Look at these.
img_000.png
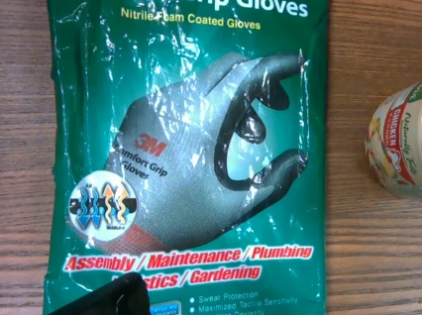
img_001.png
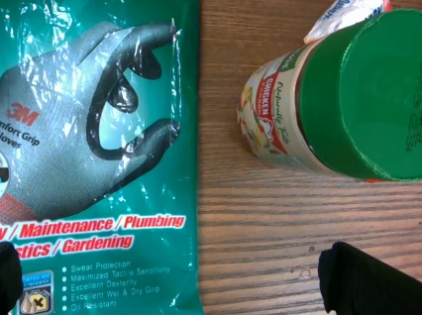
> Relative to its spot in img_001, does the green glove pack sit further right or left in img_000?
Right.
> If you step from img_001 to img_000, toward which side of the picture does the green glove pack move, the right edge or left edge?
Right edge.
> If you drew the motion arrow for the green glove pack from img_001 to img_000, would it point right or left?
Right.
